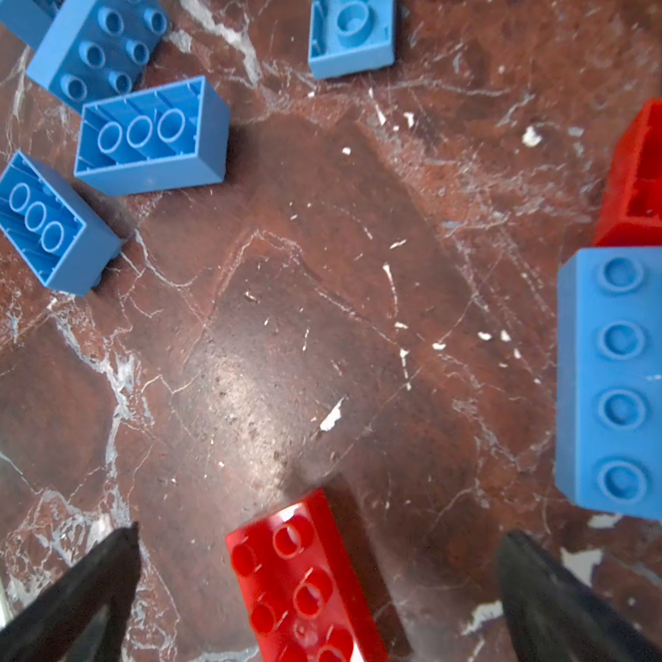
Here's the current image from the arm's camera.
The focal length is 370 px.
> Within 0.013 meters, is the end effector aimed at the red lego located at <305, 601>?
no
